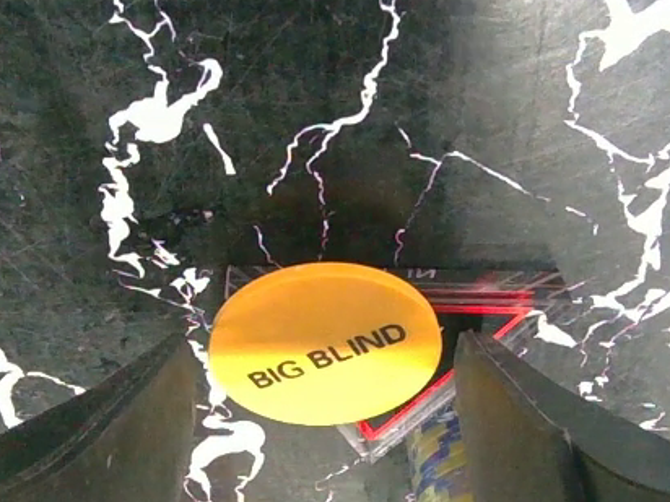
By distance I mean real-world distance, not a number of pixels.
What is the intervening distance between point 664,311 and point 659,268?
15mm

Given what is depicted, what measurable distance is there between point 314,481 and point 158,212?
0.106 m

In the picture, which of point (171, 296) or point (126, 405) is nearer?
point (126, 405)

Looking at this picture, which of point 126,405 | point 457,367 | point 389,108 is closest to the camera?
point 126,405

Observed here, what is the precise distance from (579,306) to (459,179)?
49 mm

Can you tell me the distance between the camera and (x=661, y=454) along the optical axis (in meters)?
0.079

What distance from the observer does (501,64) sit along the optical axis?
4.64 inches

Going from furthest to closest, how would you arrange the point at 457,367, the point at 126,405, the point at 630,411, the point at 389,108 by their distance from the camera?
the point at 630,411
the point at 457,367
the point at 389,108
the point at 126,405

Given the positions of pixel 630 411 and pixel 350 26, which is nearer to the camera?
pixel 350 26

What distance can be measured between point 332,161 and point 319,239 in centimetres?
1.9

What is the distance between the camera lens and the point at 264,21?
0.364 feet

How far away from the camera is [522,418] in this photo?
0.095 m

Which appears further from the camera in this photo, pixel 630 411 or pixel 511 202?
pixel 630 411

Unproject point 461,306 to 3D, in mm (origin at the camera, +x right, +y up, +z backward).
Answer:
(26, -12, -147)

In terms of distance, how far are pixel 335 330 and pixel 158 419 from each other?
0.040 metres

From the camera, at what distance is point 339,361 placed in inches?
5.74

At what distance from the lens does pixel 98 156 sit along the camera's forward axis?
12.6cm

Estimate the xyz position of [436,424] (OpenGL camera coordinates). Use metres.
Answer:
(0.025, -0.042, -0.171)

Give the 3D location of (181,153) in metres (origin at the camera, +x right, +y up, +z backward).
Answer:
(-0.028, 0.017, -0.126)

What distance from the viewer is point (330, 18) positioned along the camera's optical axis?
11.1 centimetres

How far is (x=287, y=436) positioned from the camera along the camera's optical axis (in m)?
0.187

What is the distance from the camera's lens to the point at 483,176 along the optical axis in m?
0.133

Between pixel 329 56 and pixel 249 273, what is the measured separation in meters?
0.051
